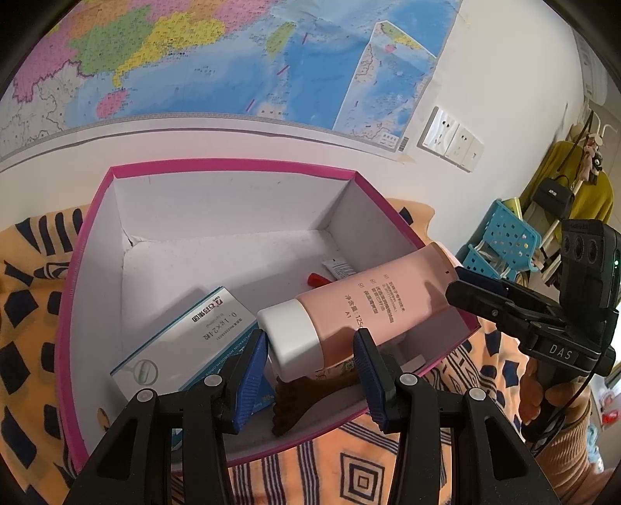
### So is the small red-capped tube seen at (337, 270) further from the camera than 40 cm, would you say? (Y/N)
N.

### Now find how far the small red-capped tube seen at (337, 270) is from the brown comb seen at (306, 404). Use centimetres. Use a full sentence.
Between the brown comb seen at (306, 404) and the small red-capped tube seen at (337, 270), the distance is 17.2 cm.

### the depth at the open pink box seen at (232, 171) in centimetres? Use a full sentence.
The open pink box seen at (232, 171) has a depth from the camera of 22.3 cm.

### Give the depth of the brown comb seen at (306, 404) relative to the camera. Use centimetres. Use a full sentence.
The camera is separated from the brown comb seen at (306, 404) by 17.2 cm.

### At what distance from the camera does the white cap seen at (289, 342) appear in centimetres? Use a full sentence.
Measured from the camera, the white cap seen at (289, 342) is 11.2 cm away.

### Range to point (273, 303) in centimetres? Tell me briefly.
Point (273, 303) is at a depth of 24.6 cm.

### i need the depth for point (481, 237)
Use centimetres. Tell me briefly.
The depth of point (481, 237) is 76.7 cm.

